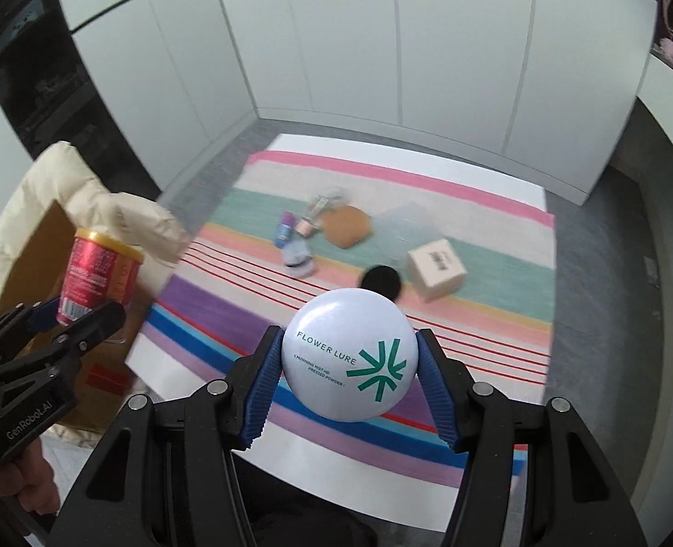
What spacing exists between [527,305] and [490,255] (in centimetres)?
8.5

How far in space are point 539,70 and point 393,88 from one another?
0.597 metres

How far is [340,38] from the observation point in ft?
2.746

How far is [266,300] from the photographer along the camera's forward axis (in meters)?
0.357

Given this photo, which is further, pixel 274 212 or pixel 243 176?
pixel 243 176

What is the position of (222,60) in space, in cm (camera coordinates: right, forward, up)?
(-59.9, 104.8, 107.8)

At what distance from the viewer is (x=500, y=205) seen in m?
0.377

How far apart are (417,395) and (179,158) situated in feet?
4.647

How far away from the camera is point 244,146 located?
1.345 m

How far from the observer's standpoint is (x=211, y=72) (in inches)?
41.03

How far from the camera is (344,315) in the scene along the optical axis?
0.111m

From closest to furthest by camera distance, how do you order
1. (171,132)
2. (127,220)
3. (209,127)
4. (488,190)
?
(488,190) → (127,220) → (171,132) → (209,127)

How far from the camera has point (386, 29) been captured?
72.5 centimetres

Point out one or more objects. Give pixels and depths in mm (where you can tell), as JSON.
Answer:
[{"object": "striped table", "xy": [483, 202], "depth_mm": 383}, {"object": "cardboard box", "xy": [38, 233]}, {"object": "white powder compact", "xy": [348, 354], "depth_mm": 105}]

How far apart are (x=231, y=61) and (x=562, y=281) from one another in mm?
1797

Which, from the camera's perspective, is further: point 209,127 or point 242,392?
point 209,127

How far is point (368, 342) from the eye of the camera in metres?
0.106

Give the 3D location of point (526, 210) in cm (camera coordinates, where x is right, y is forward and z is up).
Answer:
(30.0, 36.5, 9.7)
